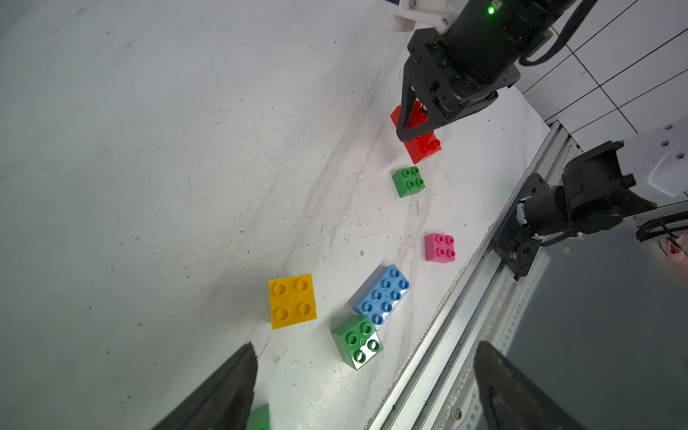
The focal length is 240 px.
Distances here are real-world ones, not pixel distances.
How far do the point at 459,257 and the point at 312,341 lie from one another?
21.9cm

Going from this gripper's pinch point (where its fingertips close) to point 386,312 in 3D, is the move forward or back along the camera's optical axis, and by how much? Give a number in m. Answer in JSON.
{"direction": "forward", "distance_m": 0.158}

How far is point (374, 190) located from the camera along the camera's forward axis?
31.6 cm

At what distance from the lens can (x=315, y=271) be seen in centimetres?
25.9

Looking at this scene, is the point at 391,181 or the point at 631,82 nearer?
the point at 391,181

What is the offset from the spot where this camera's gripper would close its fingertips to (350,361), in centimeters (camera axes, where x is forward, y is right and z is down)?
(12.1, -0.5, 7.1)

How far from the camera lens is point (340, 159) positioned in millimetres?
310

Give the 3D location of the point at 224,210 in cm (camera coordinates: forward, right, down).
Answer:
(24.3, -13.3, -0.6)

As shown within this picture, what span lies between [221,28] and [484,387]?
16.14 inches

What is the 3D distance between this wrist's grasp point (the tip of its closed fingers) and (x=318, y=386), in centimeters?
17.2

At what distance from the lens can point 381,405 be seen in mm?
247

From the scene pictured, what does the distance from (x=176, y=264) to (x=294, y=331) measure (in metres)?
0.121

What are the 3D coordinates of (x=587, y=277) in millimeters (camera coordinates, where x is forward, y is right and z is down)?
(421, 403, 99)

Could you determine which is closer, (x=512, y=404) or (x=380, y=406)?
(x=512, y=404)

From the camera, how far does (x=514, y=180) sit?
43.1 centimetres

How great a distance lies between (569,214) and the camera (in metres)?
0.320

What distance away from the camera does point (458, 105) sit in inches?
7.53

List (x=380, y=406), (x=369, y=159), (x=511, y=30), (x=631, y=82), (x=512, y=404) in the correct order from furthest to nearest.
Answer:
1. (x=631, y=82)
2. (x=369, y=159)
3. (x=380, y=406)
4. (x=511, y=30)
5. (x=512, y=404)

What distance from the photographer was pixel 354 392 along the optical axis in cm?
24.0

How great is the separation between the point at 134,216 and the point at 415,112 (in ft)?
0.934

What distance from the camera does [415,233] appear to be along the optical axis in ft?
1.051

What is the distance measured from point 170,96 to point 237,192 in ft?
0.397

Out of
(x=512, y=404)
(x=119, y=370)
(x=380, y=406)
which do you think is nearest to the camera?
(x=512, y=404)

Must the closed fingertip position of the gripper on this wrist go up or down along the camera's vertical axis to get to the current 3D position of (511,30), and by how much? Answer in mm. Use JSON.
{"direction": "up", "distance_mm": 166}

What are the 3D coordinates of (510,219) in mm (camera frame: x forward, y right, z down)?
(380, 243, 4)

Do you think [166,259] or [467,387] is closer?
[467,387]

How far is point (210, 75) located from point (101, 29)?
0.104m
